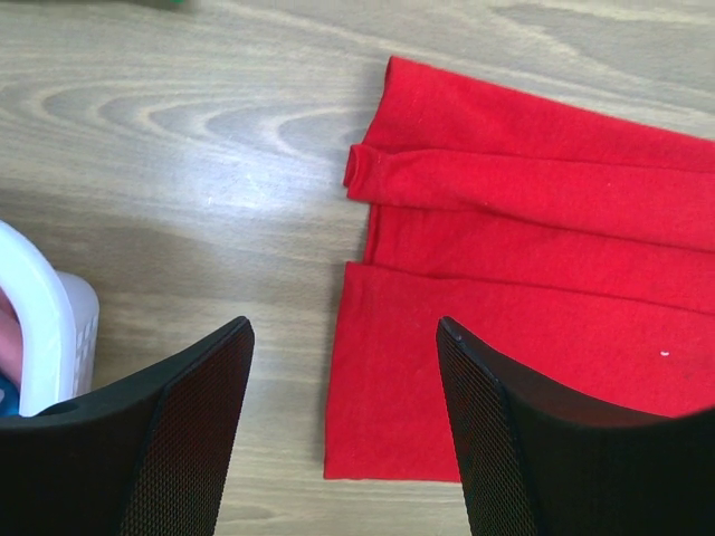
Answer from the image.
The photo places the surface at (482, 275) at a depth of 0.243m.
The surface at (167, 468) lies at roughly 0.084m from the camera.
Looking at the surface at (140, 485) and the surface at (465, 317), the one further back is the surface at (465, 317).
